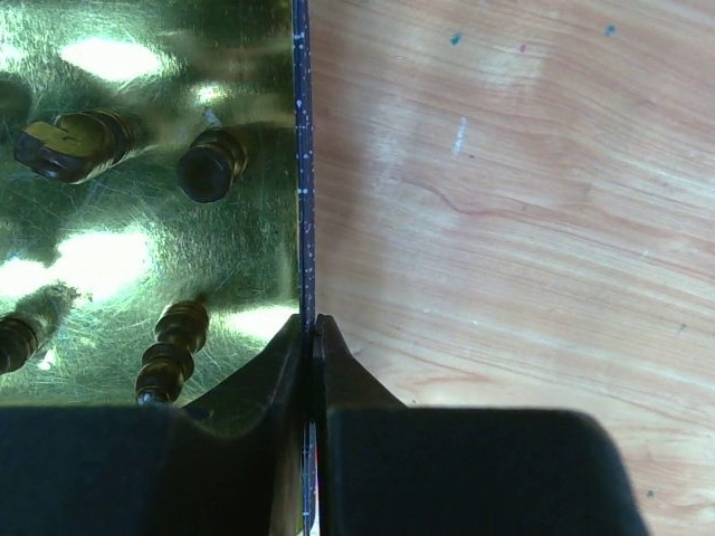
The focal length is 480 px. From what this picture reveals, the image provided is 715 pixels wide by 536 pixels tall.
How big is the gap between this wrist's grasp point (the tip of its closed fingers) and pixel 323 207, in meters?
0.040

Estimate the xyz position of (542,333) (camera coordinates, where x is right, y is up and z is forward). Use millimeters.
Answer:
(69, -24, 182)

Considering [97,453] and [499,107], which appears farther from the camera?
[499,107]

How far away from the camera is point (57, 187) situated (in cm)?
14.2

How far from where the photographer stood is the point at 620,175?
0.162m

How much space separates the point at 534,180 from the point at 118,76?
132 millimetres

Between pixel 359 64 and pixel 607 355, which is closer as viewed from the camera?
pixel 359 64

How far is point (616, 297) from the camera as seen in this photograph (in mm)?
179

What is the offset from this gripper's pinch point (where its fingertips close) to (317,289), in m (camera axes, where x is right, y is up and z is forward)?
(0.000, 0.011, 0.022)

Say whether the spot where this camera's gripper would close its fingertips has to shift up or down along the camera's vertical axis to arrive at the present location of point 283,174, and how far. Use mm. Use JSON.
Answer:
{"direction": "up", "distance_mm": 47}

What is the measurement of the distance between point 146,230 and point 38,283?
42 millimetres

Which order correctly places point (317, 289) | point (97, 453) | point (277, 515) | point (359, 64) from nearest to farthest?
point (97, 453), point (277, 515), point (359, 64), point (317, 289)

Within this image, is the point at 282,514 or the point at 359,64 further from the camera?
the point at 359,64

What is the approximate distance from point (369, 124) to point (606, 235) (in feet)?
0.297

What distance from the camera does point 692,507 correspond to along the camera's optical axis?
0.220 metres

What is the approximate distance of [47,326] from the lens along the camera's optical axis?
6.22 inches

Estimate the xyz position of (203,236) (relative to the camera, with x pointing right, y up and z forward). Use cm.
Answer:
(-5.0, 1.0, 15.2)

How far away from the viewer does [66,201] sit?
14.4 cm

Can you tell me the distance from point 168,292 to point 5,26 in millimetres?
89

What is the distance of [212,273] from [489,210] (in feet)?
0.311

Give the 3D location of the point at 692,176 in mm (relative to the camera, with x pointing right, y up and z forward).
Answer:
(111, 30, 164)

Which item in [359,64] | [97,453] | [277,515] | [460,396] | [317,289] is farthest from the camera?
[460,396]

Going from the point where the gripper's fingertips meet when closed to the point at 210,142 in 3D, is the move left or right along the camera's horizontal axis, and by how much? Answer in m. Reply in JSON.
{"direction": "left", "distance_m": 0.025}

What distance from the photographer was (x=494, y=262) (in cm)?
17.1

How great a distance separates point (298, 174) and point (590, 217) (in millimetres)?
100

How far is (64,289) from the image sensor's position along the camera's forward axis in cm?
15.4

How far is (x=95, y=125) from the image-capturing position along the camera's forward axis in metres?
0.121
